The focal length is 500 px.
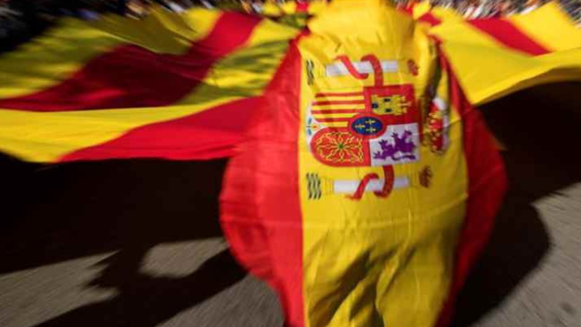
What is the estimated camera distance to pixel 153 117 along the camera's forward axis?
2.52m

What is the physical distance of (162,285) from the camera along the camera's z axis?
2.80 metres

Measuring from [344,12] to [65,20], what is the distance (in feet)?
9.83

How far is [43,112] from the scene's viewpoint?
2.53 m

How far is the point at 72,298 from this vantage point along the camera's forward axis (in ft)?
8.89

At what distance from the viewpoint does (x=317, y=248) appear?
182 centimetres

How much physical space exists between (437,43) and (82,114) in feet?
5.56

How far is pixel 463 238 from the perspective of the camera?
2.04 m

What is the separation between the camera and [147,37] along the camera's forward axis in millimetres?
4673

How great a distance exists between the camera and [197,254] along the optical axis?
10.3 ft

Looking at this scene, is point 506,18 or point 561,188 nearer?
point 561,188

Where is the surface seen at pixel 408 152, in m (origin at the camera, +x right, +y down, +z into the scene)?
(0.44, -0.04, 1.83)

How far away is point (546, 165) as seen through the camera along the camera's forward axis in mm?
4694

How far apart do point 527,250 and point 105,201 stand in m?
3.09

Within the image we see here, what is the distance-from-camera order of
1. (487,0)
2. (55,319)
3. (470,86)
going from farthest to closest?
(487,0), (470,86), (55,319)

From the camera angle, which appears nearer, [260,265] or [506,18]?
[260,265]

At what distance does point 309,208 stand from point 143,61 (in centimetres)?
219

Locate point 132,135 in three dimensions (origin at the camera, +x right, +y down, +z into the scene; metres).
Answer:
(-0.72, -0.13, 2.34)

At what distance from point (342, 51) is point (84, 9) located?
1089 cm

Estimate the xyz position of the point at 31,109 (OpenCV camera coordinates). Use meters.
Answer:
(-1.42, -0.30, 2.84)

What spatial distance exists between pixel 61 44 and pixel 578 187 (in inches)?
166

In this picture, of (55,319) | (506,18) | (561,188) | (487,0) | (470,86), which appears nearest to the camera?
(55,319)

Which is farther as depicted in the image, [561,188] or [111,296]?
[561,188]
